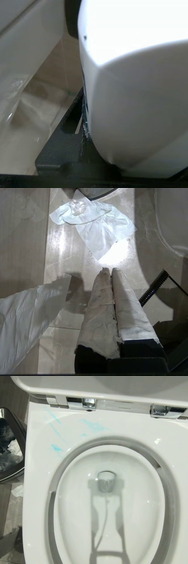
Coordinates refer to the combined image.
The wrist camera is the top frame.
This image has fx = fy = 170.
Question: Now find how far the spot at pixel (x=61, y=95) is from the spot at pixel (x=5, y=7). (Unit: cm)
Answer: approx 54 centimetres

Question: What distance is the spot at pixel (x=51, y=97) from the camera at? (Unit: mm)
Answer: Somewhere near 671 millimetres.

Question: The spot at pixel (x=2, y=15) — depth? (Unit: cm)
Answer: It's roughly 15 centimetres from the lens.

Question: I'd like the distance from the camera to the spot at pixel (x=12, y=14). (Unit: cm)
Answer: 16 centimetres or so.

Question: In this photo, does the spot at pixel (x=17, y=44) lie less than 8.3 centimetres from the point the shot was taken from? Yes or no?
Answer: no

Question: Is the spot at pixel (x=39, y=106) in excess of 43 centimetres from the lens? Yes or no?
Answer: yes

